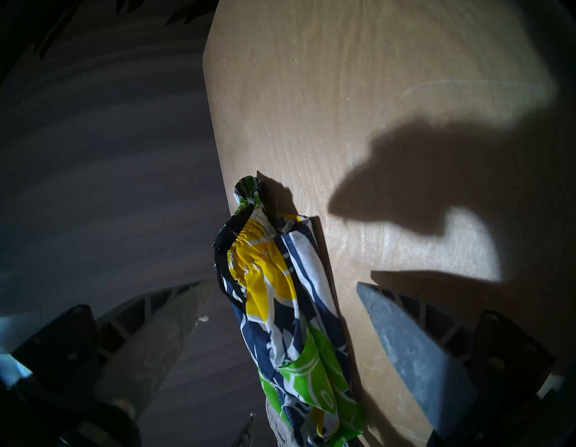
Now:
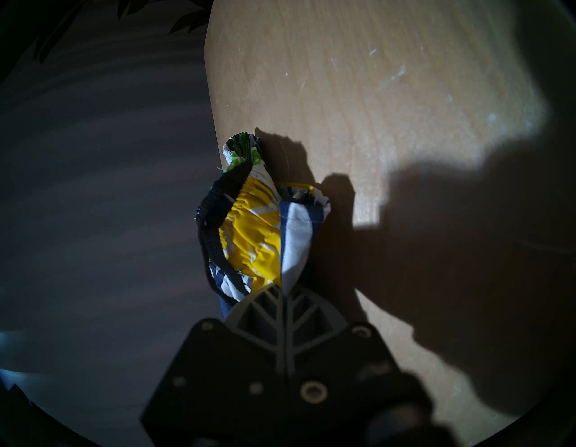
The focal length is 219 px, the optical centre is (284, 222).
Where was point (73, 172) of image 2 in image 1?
[78, 162]
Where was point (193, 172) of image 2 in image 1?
[191, 160]
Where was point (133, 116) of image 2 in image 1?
[134, 107]
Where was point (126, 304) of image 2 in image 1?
[132, 281]
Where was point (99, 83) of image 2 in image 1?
[99, 76]
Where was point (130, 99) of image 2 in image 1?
[130, 90]
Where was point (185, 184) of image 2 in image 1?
[184, 171]
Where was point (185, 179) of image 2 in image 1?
[184, 166]
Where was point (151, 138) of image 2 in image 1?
[151, 128]
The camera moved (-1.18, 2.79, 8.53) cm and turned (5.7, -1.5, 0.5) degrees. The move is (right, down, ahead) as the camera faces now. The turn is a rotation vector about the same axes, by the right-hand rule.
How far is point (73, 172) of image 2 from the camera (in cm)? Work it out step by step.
Match in image 1: (78, 162)
Lens distortion: too large to triangulate
Estimated depth ≈ 65.4 cm
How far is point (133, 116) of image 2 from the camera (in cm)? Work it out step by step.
Match in image 1: (134, 107)
Lens distortion: too large to triangulate
Estimated depth ≈ 72.0 cm
